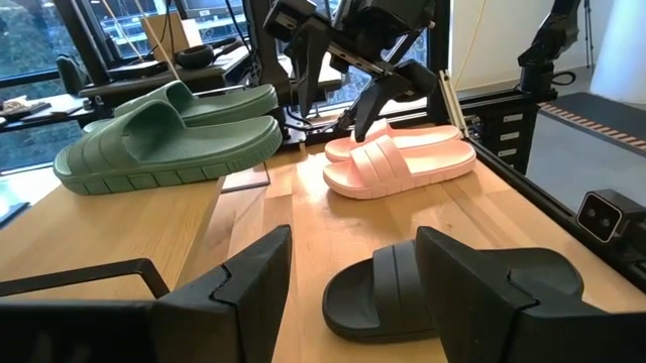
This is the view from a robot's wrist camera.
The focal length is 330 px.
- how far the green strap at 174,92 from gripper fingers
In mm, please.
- 411 millimetres
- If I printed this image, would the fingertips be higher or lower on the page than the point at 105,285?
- higher
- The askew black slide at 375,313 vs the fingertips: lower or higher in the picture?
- lower
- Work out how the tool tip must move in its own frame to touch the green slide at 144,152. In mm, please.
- left by 192 millimetres; down by 25 millimetres; forward by 220 millimetres
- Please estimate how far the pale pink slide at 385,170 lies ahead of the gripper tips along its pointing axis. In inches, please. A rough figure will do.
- 15 inches
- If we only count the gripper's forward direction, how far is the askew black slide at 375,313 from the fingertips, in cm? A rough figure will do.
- 15 centimetres
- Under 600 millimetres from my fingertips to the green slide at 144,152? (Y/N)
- Y
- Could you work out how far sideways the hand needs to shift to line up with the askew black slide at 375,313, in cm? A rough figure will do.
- right by 4 centimetres
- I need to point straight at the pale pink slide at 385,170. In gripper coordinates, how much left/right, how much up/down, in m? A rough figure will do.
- right by 0.08 metres; down by 0.09 metres
